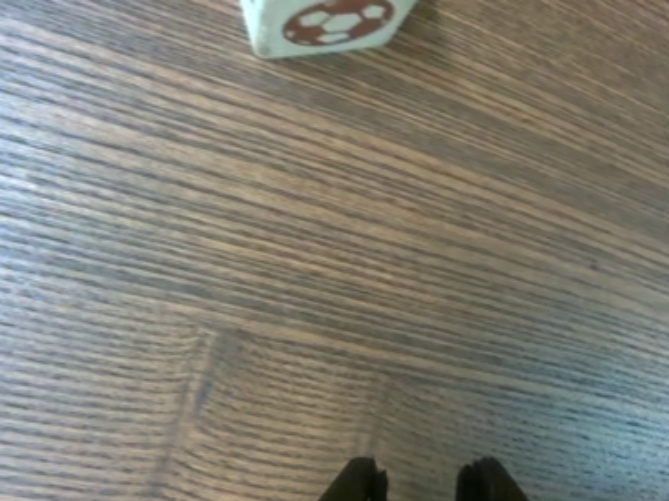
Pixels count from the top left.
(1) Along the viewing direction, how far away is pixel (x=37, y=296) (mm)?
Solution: 117 millimeters.
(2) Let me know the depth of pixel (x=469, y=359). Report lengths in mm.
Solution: 131 millimeters.
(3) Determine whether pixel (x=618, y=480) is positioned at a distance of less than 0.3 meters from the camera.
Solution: Yes
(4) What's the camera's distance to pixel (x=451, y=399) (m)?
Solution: That's 0.129 meters.
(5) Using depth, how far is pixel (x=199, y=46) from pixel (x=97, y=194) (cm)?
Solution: About 3.5 centimeters.
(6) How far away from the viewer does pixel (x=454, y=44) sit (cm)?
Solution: Estimated at 13.6 centimeters.
